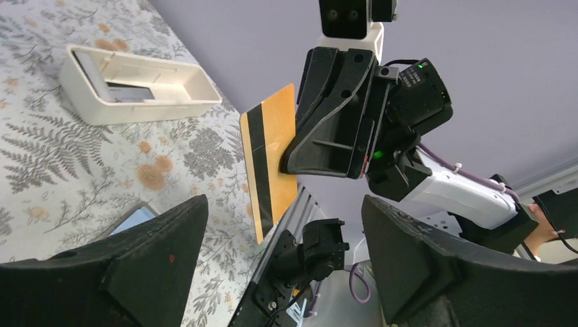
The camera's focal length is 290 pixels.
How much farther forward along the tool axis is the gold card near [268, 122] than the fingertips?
The gold card is 1.5 in ahead.
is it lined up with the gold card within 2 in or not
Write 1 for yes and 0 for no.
1
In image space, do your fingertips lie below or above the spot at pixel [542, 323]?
In the picture, the fingertips are above the spot at pixel [542, 323].
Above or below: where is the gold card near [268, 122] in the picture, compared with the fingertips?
The gold card near [268, 122] appears above the fingertips in the picture.
